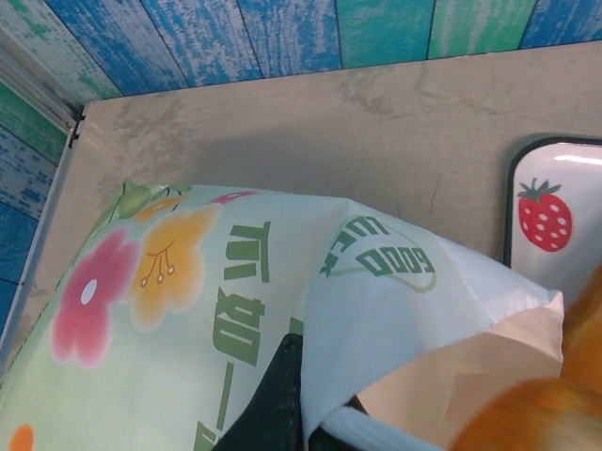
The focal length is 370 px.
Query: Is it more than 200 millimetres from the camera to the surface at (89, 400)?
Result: No.
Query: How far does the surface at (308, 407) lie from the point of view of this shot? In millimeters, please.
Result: 69 millimetres.
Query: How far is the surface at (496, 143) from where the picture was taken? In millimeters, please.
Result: 337 millimetres.
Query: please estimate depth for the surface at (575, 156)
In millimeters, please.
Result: 305 millimetres.
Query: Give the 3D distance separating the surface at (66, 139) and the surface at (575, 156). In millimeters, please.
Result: 592 millimetres.
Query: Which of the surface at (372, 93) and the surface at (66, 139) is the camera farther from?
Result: The surface at (66, 139).
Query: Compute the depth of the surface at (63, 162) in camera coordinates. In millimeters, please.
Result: 468 millimetres.
